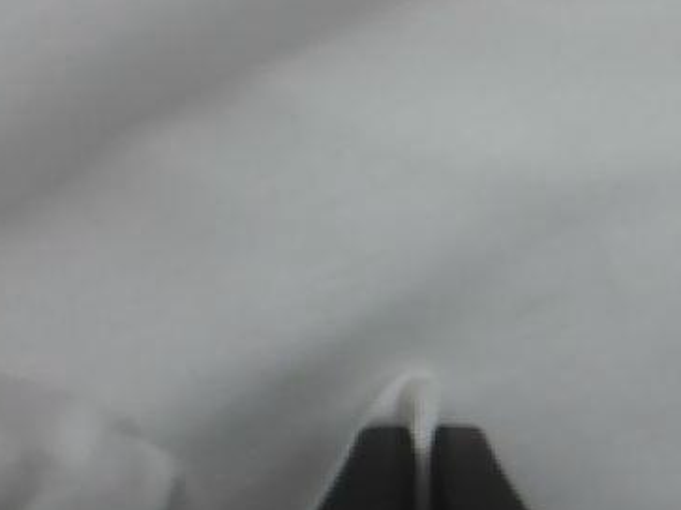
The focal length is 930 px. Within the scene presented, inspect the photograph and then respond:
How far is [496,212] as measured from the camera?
12.2cm

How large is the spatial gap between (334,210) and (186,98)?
23 millimetres

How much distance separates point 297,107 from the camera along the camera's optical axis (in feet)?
0.397

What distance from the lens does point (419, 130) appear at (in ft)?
0.399

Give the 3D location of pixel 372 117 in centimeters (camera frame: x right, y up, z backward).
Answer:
(0.4, 1.8, -12.2)

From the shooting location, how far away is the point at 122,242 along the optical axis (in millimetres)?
120

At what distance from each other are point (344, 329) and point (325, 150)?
0.023 meters

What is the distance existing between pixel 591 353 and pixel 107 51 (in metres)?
0.074

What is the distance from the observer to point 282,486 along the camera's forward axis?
0.401 ft

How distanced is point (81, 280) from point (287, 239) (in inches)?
1.03

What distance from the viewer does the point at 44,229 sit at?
120 mm

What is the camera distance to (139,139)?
11.9 cm

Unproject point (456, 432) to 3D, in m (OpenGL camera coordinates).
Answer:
(0.014, -0.022, -0.112)

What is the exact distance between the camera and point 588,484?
12.8 cm

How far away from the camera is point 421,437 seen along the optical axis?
11.7 cm

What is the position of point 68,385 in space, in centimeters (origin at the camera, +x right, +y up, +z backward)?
(-3.4, -1.6, -12.0)

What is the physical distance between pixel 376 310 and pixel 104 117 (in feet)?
0.136
